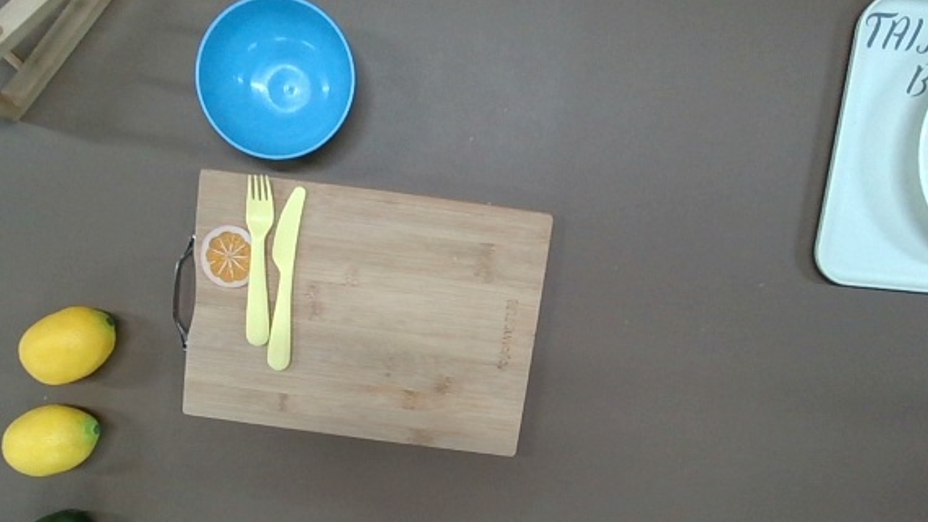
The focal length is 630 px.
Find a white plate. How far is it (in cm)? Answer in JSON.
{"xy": [879, 229], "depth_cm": 59.5}
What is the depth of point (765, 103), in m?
0.581
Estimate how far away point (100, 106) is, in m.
0.580
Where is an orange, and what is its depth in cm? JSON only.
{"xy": [227, 243], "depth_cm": 58.5}
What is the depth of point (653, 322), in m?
0.610
